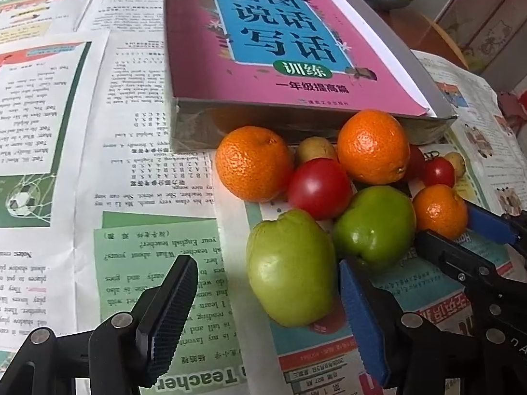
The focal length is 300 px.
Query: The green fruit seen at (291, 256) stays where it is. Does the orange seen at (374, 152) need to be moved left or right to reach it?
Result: Left
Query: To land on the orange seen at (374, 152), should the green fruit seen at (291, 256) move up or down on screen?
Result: Up
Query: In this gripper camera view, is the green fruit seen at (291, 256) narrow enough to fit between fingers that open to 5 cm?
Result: Yes
